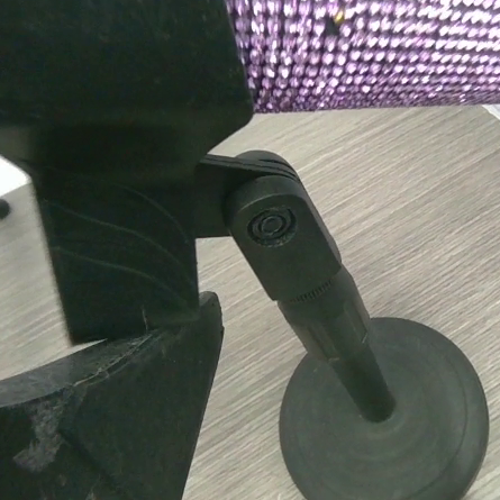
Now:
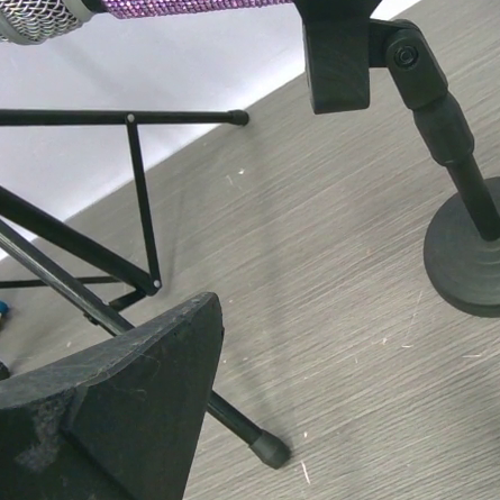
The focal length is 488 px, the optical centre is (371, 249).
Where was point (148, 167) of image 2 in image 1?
out of view
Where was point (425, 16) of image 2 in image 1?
hidden
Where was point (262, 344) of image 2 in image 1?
out of view
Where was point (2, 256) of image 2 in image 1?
out of view
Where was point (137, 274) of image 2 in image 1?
out of view
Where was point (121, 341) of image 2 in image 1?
on the gripper
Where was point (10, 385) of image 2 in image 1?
on the gripper
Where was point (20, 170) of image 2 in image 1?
out of view
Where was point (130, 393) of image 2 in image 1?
on the gripper
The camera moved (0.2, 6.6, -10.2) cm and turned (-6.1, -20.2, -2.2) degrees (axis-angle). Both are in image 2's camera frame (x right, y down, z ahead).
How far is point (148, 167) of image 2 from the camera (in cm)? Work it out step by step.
In image 1: out of view, so can't triangulate
Depth by eye: about 62.2 cm
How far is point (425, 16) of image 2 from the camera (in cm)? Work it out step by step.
In image 1: hidden, so can't triangulate
Depth by eye: about 53.1 cm
